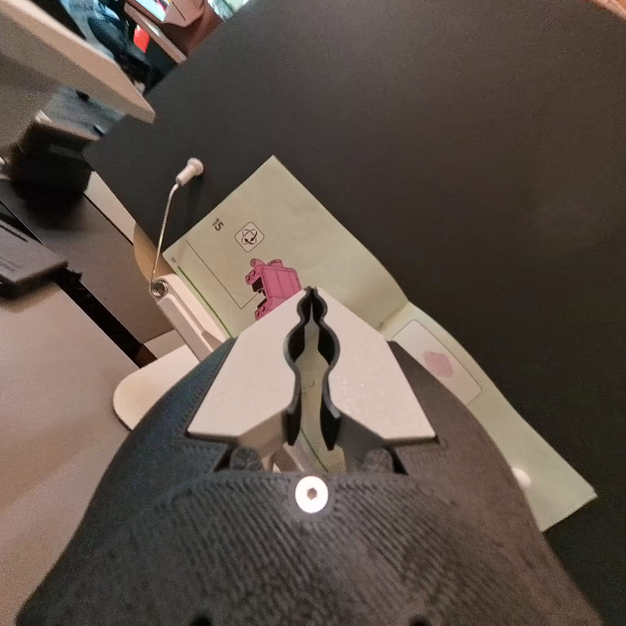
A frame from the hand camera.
Is the camera closer to the surface at x=96, y=243 than to the surface at x=339, y=147? Answer yes or no. No
Depth of the surface at x=59, y=262 minus depth of the surface at x=8, y=457? With the surface at x=8, y=457 set to zero depth, the surface at x=59, y=262 sits at 0.087 metres.
What's the camera depth reading for the surface at x=65, y=377? From the look of it, the surface at x=65, y=377 is 0.221 metres from the camera.
